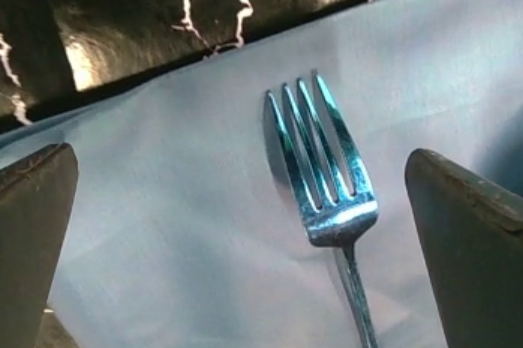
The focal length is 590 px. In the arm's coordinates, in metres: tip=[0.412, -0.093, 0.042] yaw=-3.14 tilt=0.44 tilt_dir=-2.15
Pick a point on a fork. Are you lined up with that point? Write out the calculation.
Fork: at (337, 210)
Where the gripper would land: (218, 109)
Offset right in the image ≈ 0.034 m
Offset up in the image ≈ -0.031 m
Image right, in the arm's axes = (cos(yaw), sin(yaw)) = (cos(-3.14), sin(-3.14)) = (-1.000, -0.002)
Image up, in the arm's axes = (-sin(yaw), cos(yaw)) = (0.002, -1.000)
Move = offset right × image right + offset up × image up = 0.034 × (-1.000, -0.002) + (-0.031) × (0.002, -1.000) = (-0.034, 0.031) m
New position = tip + move = (0.412, -0.093) + (-0.034, 0.031) = (0.378, -0.062) m
Distance to move = √((-0.034)² + 0.031²) = 0.046 m
Lined up (within 0.02 m)? 0.046 ≥ 0.02, so no
